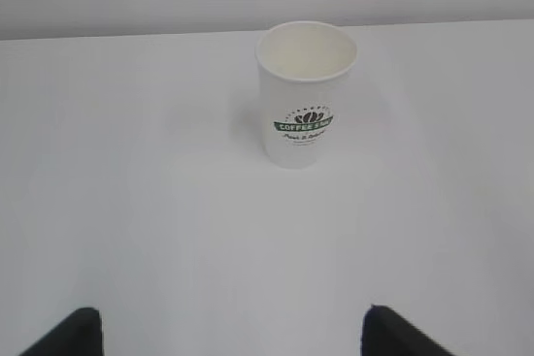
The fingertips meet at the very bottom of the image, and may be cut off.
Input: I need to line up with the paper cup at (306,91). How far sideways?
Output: It's 5.7 cm right.
